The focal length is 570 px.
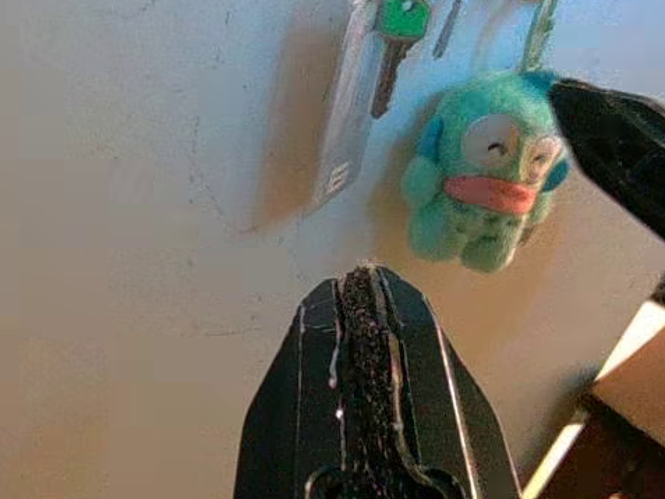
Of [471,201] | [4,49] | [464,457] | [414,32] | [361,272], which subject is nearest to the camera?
[464,457]

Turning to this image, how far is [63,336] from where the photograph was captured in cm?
22.4

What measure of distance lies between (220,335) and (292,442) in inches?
7.35

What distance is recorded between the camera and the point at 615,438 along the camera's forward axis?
454 millimetres

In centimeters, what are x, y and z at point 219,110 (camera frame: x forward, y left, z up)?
(19.7, 4.0, 4.8)

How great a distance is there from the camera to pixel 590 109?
16.0 cm

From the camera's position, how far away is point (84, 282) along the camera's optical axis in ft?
0.704

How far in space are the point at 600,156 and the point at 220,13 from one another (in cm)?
12.2

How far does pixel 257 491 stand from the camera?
7.1cm

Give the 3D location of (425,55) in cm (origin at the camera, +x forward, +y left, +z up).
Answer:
(21.8, -3.5, 7.4)

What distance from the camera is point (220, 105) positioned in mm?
196

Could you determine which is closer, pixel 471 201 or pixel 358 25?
pixel 358 25

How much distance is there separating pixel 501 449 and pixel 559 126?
12.1 cm

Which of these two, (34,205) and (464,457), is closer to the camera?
(464,457)

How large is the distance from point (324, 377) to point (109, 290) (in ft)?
0.543

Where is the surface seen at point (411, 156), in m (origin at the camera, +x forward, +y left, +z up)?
(0.244, -0.033, 0.039)

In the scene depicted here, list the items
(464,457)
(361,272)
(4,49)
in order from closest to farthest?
(464,457)
(361,272)
(4,49)

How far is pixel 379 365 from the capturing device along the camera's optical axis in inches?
3.15

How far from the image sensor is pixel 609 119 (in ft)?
0.529

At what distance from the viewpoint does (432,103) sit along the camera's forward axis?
9.20 inches

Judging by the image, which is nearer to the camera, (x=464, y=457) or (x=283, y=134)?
(x=464, y=457)

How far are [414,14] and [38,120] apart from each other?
131 mm

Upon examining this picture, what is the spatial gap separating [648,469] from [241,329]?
35.1 cm
